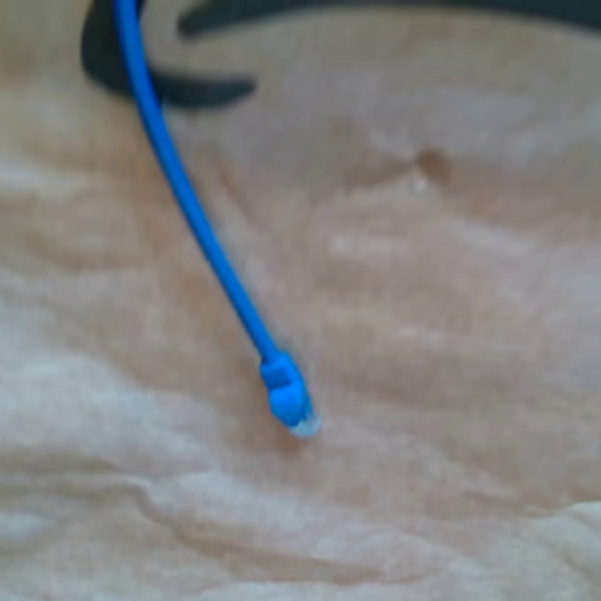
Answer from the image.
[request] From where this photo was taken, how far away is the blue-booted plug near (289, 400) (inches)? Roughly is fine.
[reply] approximately 12 in
